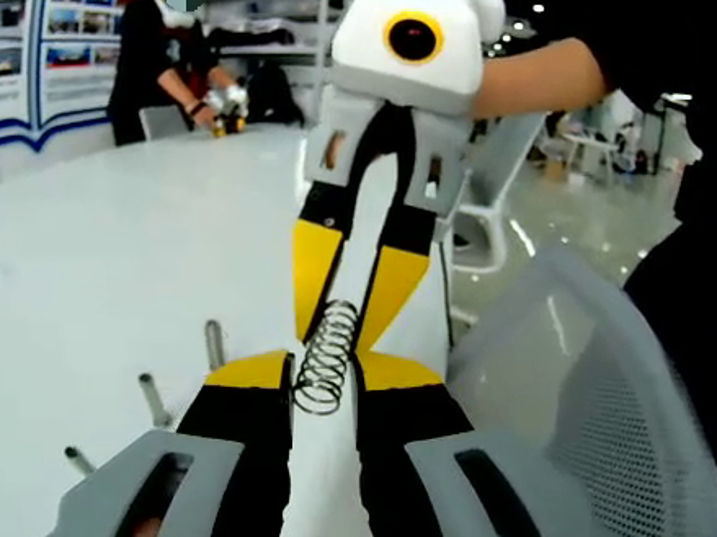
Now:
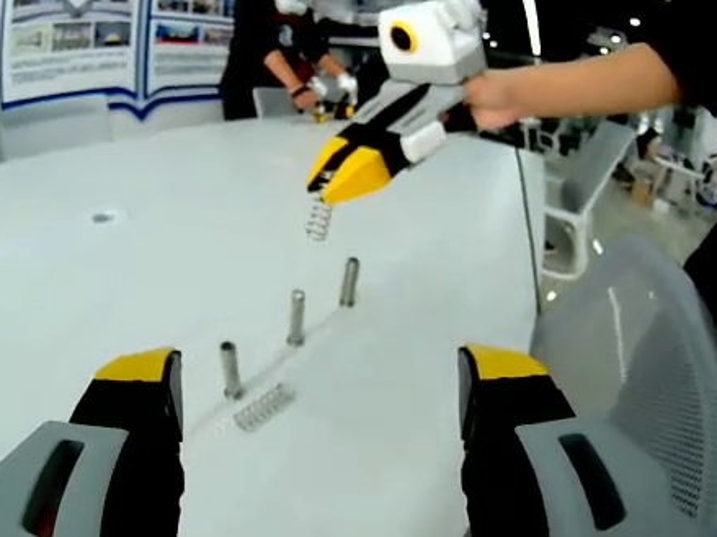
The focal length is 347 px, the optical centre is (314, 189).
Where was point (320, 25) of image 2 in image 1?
[211, 36]
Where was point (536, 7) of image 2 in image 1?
hidden
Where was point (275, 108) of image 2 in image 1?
[164, 128]
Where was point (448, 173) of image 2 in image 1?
hidden
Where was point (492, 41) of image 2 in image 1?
hidden
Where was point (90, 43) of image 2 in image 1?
out of view
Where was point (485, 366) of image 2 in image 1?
on the gripper
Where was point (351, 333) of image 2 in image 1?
hidden
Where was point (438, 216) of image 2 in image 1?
hidden
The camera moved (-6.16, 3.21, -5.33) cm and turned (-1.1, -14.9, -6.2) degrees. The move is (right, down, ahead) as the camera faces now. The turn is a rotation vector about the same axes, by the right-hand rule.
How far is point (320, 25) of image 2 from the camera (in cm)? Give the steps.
Match in image 1: (211, 36)
Lens distortion: too large to triangulate
Estimated depth ≈ 260.4 cm
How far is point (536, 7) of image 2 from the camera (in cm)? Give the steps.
Match in image 1: hidden, so can't triangulate
Estimated depth ≈ 391.6 cm
